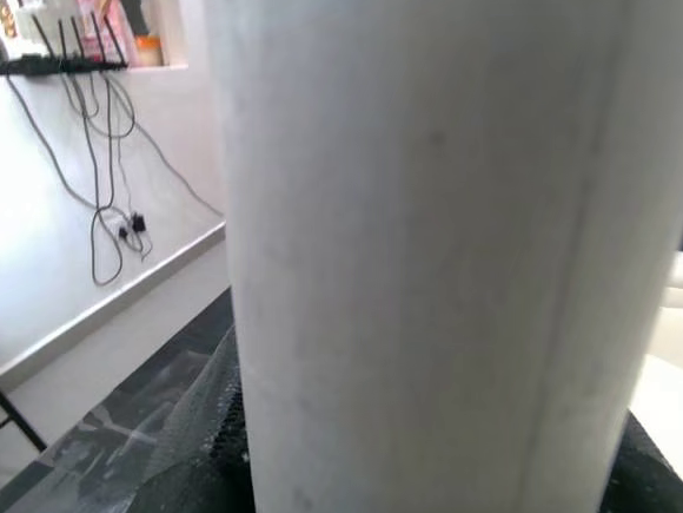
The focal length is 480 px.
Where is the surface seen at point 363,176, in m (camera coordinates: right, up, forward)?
(0.002, 0.008, 0.045)

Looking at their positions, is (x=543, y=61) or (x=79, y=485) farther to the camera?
(x=79, y=485)

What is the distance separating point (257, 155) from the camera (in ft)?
0.160

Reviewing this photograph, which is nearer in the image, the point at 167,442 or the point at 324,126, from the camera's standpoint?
the point at 324,126

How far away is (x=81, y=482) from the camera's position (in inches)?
8.35

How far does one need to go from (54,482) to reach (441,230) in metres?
0.240

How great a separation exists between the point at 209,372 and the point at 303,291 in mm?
31

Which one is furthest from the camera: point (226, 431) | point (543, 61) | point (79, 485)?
point (79, 485)

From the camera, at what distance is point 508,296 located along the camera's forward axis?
4.8 centimetres

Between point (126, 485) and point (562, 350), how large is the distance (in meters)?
0.217

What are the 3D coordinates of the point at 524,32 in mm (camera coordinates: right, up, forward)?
(15, 19, 39)

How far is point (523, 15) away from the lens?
0.128 ft

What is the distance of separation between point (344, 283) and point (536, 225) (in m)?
0.020

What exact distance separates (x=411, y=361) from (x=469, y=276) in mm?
12

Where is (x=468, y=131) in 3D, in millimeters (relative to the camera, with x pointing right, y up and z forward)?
(11, 11, 42)

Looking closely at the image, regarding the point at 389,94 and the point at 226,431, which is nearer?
the point at 389,94

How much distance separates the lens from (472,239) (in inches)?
1.81

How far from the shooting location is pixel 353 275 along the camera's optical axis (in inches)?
1.94

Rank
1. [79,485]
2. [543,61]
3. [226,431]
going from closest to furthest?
[543,61], [226,431], [79,485]

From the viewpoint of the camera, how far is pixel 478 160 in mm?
43

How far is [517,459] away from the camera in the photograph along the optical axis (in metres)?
0.057

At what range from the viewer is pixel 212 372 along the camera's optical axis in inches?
2.90
